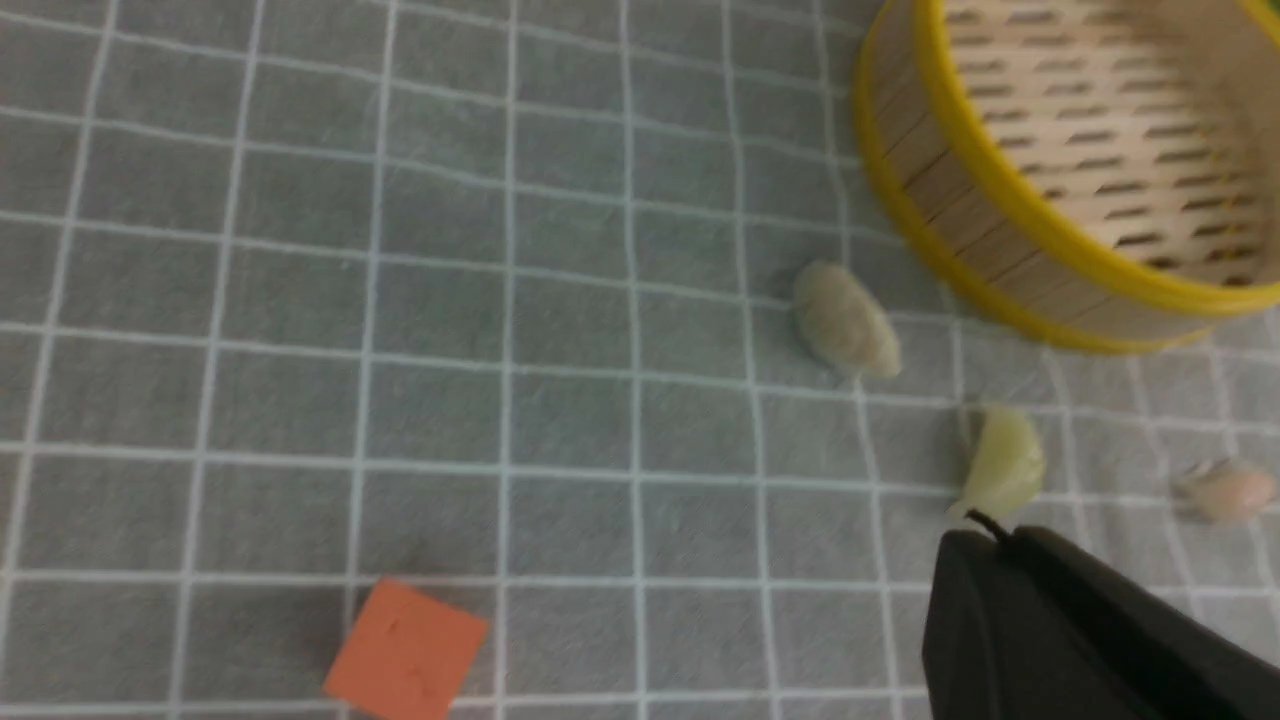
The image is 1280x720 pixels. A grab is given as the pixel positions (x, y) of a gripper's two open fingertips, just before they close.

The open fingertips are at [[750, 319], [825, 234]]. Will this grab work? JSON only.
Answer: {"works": false, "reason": "misses"}

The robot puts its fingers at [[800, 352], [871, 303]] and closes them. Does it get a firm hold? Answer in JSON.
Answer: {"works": true}

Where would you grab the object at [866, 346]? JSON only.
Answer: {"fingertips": [[784, 370], [901, 300]]}

